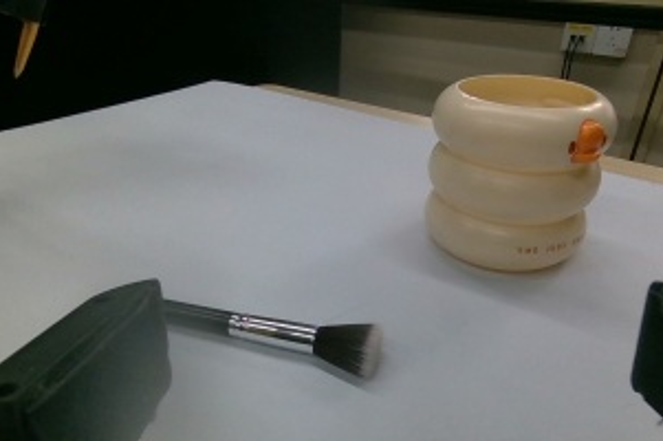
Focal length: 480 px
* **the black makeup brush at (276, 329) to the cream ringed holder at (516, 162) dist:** 15.1cm
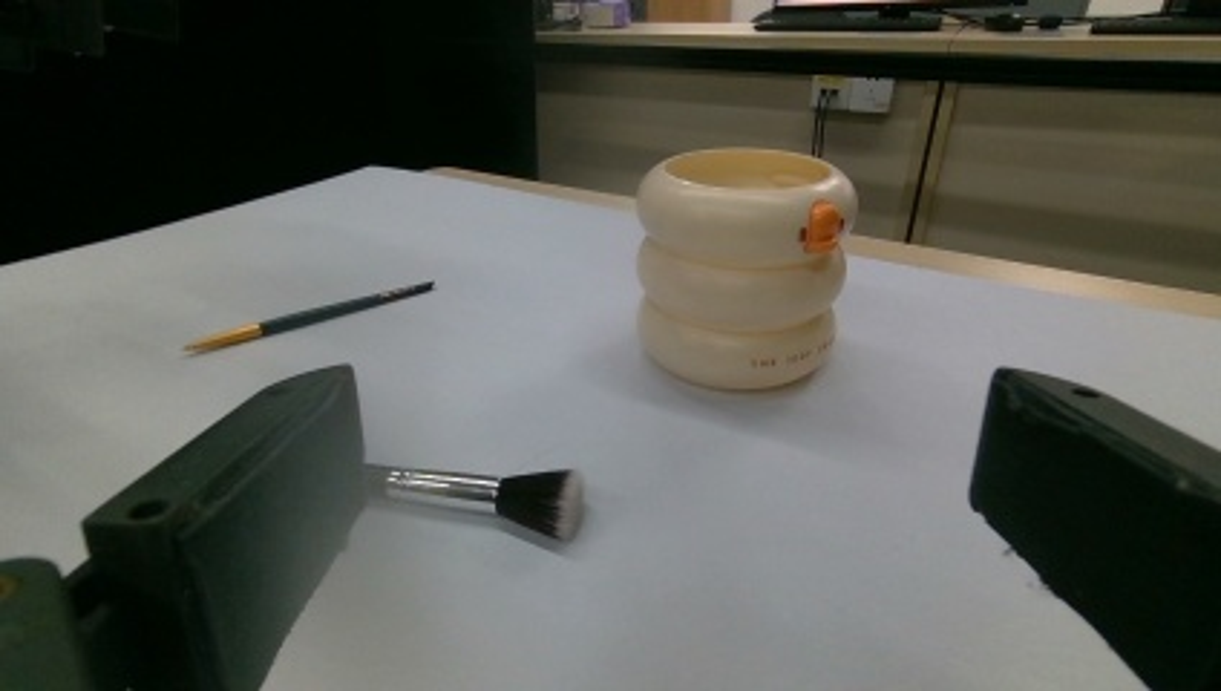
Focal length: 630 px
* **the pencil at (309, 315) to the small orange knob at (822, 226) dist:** 29.8cm
